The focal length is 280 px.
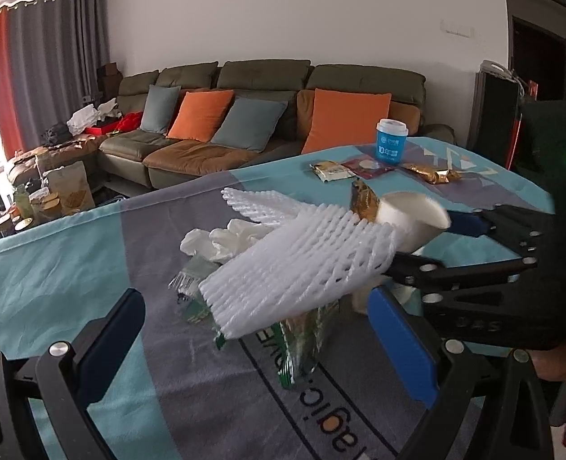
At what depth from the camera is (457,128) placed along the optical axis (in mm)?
1354

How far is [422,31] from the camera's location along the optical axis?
1155mm

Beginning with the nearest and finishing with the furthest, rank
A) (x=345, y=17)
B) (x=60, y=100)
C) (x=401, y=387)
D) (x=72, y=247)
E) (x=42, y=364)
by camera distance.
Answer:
1. (x=42, y=364)
2. (x=401, y=387)
3. (x=72, y=247)
4. (x=345, y=17)
5. (x=60, y=100)

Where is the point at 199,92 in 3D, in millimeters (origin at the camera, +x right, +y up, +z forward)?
(-577, 971, 1726)

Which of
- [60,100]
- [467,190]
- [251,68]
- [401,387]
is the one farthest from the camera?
[60,100]

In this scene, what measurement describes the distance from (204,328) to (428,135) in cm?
143.5

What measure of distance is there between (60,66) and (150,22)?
1.330 m

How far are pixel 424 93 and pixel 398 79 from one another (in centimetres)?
17.3

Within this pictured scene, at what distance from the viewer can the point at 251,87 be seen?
5.416 ft

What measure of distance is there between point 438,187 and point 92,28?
404.0 centimetres

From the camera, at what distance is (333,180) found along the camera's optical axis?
400 millimetres

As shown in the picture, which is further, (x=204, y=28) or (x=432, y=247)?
(x=204, y=28)

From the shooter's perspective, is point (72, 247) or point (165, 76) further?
point (165, 76)

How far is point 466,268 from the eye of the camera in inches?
4.74

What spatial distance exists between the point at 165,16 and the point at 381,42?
6.788 feet

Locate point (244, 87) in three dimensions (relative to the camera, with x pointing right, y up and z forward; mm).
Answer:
(-246, 952, 1672)

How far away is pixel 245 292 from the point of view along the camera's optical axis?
0.145 meters

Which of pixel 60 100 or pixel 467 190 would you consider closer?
pixel 467 190

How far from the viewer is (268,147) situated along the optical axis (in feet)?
4.920

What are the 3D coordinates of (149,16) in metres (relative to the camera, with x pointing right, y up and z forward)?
(-1.345, 2.233, 1.997)

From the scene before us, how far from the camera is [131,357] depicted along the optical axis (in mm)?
155

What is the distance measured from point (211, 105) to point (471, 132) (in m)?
1.636

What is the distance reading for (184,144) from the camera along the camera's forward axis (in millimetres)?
1600
